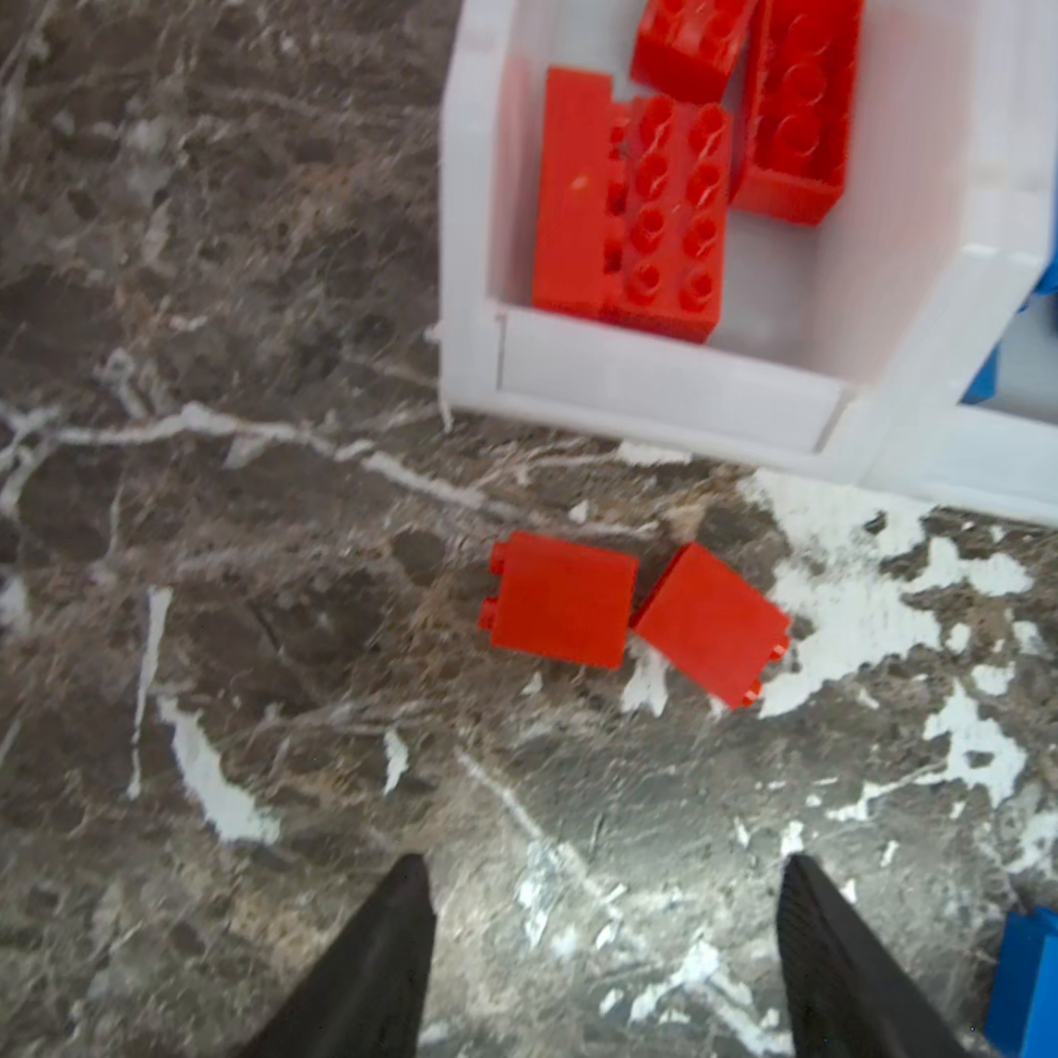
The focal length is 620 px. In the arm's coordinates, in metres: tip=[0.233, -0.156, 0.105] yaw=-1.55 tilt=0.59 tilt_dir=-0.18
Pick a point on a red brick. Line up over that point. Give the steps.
Red brick: at (562, 603)
Spot straight below the gripper: (554, 751)
Gap right in the image ≈ 0.001 m
Gap up in the image ≈ 0.043 m
Image right, in the arm's axes = (cos(yaw), sin(yaw)) = (cos(-1.55), sin(-1.55)) = (0.021, -1.000)
Image up, in the arm's axes = (-sin(yaw), cos(yaw)) = (1.000, 0.021)
Move = gap right * image right + gap up * image up = 0.001 * (0.021, -1.000) + 0.043 * (1.000, 0.021) = (0.043, 0.000) m
New position = tip + move = (0.233, -0.156) + (0.043, 0.000) = (0.276, -0.156) m
Distance to move = sqrt(0.043^2 + 0.000^2) = 0.043 m
Lined up already (within 0.02 m)? 0.043 >= 0.02, so no
